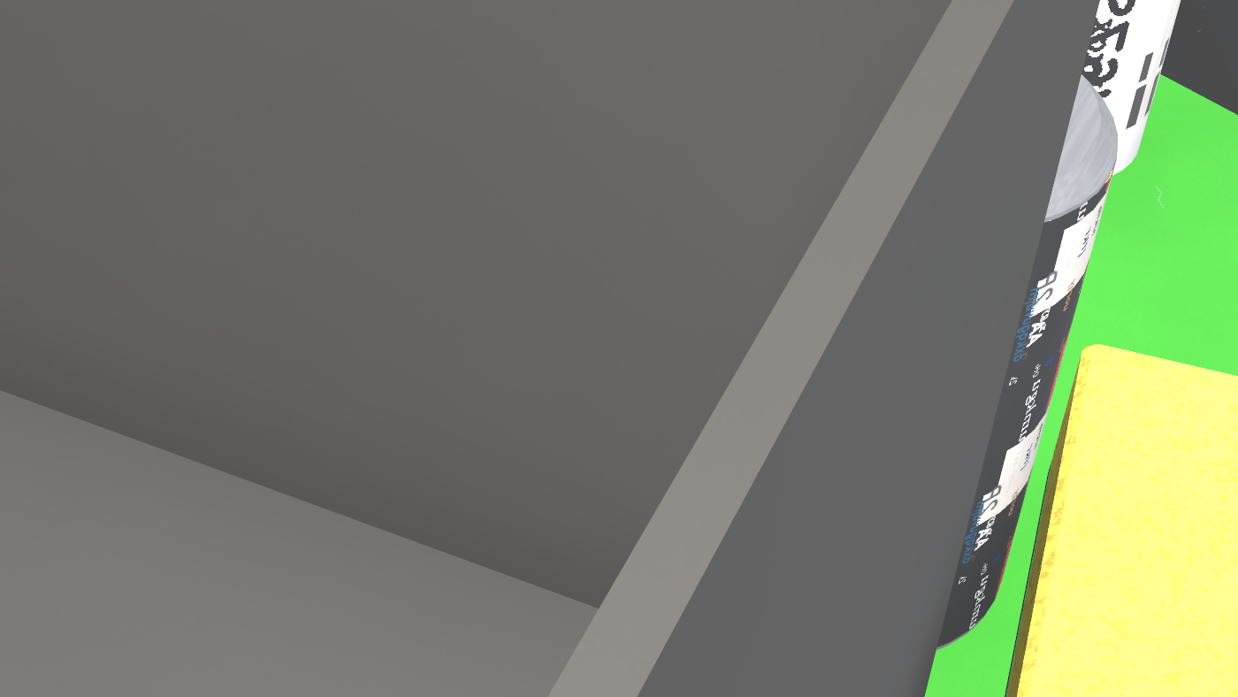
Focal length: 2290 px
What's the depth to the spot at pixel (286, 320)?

around 46.1 cm

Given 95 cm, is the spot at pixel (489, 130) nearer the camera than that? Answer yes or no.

yes

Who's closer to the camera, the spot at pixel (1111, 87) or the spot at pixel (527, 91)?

the spot at pixel (527, 91)

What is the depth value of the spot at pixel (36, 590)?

around 46.9 cm

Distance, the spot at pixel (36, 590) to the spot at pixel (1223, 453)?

around 24.5 cm

